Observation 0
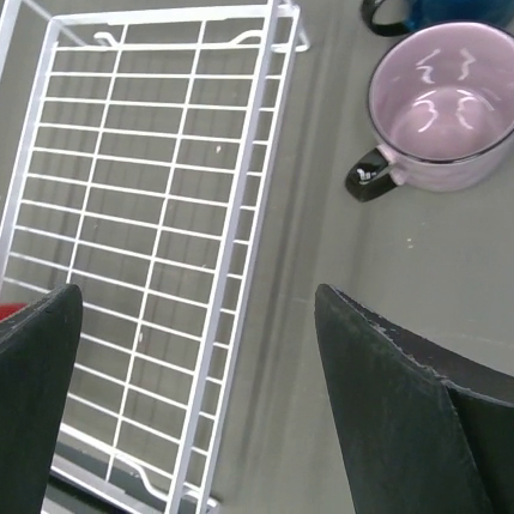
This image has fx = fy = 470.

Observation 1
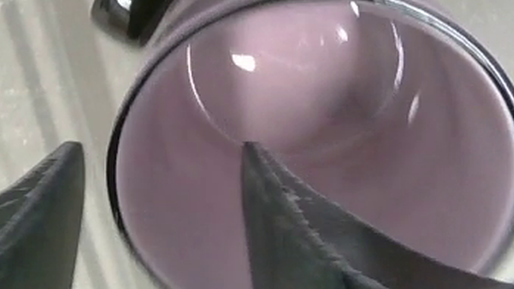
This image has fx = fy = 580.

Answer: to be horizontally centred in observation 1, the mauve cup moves left.
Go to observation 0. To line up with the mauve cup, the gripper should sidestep right.
